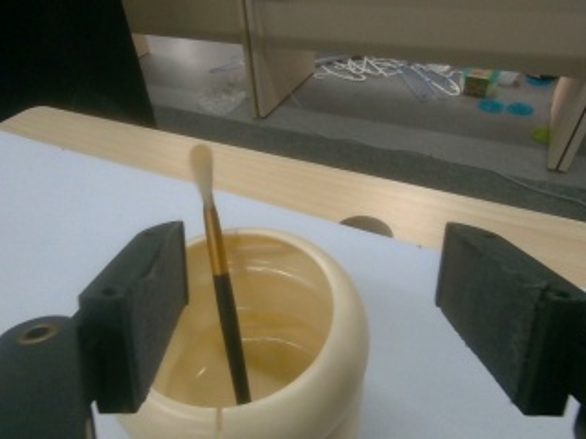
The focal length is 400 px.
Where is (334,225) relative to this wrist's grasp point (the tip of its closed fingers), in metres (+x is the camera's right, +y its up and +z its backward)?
(0.029, 0.001, -0.217)

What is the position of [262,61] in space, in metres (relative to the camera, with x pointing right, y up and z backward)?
(-0.134, 0.695, -1.739)

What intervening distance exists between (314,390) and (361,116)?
1.872 metres

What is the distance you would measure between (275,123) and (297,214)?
161.1cm

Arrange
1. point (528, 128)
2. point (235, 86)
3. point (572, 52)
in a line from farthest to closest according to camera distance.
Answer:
1. point (235, 86)
2. point (528, 128)
3. point (572, 52)

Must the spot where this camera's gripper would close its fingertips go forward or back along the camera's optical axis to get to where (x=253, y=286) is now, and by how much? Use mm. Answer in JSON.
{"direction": "forward", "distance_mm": 90}

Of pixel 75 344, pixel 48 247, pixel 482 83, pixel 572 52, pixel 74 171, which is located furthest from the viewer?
pixel 482 83

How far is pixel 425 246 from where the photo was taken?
1.094ft

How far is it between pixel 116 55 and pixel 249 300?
134.6 centimetres

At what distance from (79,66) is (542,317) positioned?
1613 millimetres

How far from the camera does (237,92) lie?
213.8cm

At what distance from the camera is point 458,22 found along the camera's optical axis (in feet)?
4.465

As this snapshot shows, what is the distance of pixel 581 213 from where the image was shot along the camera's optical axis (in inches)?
53.81

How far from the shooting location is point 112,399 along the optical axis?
0.070 metres

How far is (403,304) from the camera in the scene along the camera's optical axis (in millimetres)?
273

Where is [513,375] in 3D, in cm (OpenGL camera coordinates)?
(4.2, -3.0, -7.6)

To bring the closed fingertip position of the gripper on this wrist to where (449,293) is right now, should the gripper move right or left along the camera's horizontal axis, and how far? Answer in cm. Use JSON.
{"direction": "right", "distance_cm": 3.5}

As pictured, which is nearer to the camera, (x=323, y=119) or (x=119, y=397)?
(x=119, y=397)

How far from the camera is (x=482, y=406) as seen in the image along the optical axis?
222 millimetres

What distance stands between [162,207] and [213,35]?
159.1 cm

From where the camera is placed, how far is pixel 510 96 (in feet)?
6.422

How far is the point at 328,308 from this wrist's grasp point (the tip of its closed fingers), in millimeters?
56

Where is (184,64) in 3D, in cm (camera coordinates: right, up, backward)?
(-68.5, 97.2, -246.5)

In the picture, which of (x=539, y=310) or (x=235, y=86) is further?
(x=235, y=86)

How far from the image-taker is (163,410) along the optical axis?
13.0 centimetres

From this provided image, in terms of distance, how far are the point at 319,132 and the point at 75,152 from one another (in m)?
1.445

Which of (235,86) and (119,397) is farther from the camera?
(235,86)
